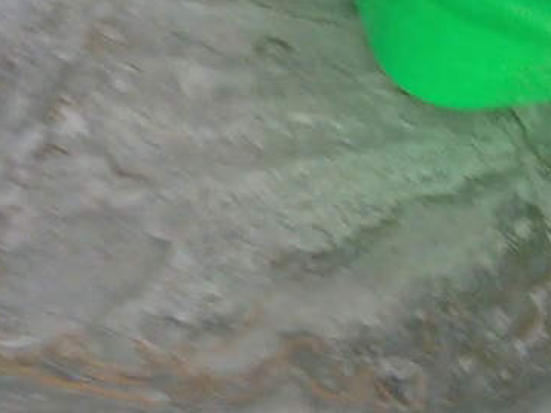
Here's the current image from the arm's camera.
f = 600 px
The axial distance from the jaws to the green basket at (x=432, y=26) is 11.0 centimetres.
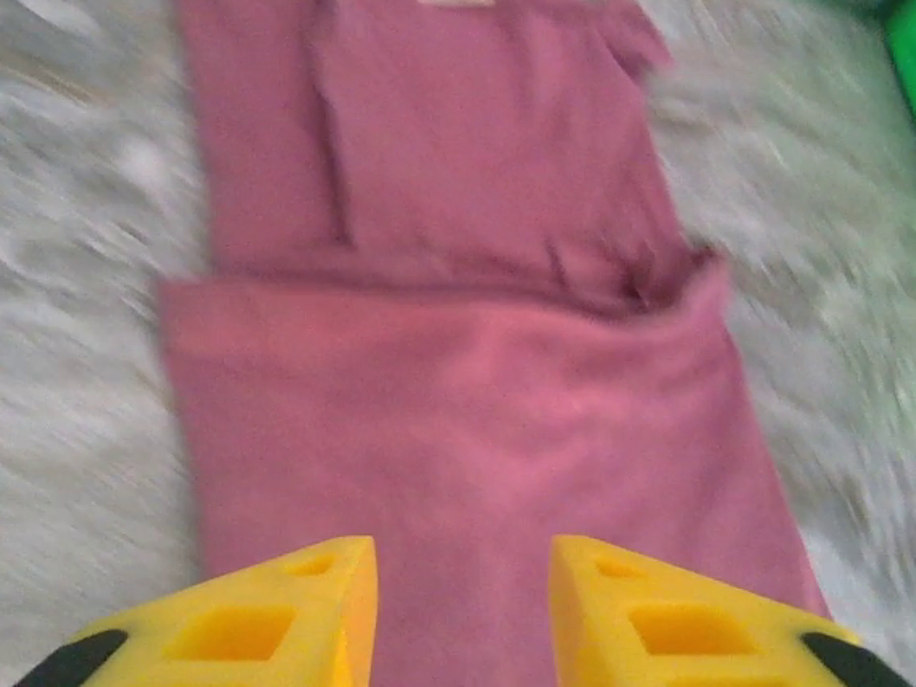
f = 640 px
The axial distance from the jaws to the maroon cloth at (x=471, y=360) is 15.7 centimetres.
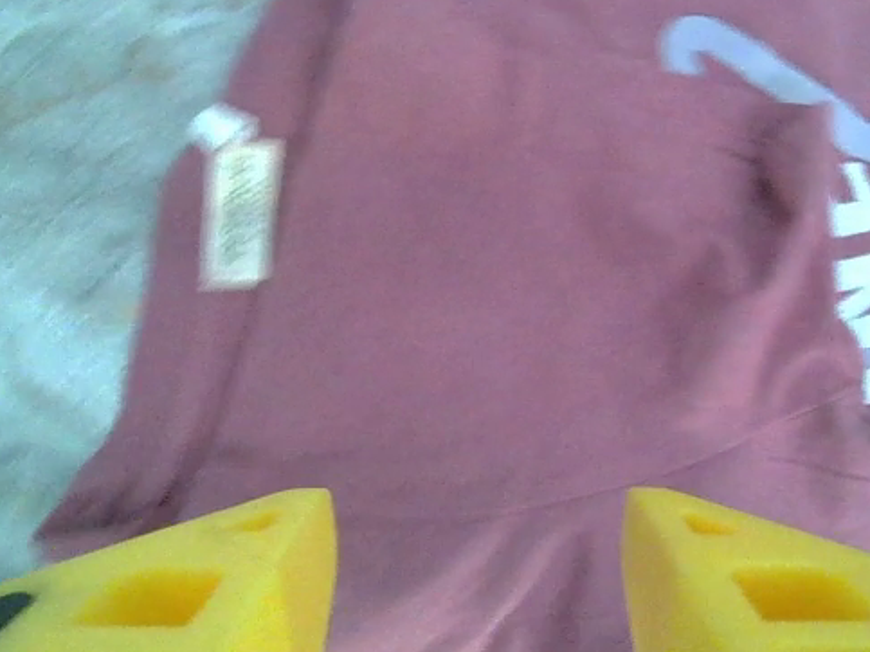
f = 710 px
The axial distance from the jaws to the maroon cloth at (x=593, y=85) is 16.2 centimetres.
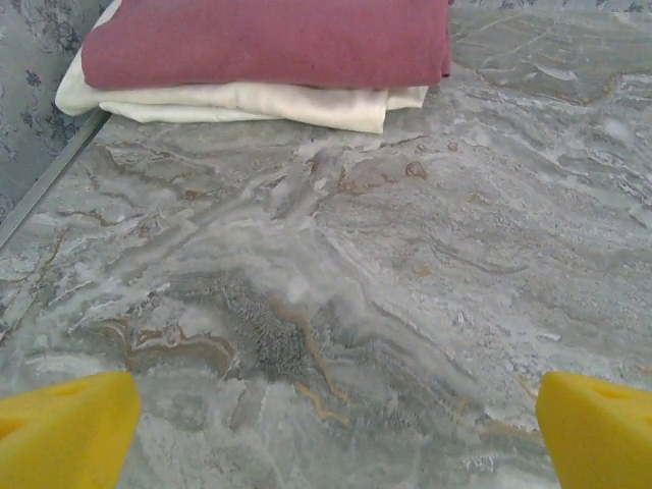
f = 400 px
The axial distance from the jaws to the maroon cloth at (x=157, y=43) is 22.7 centimetres.
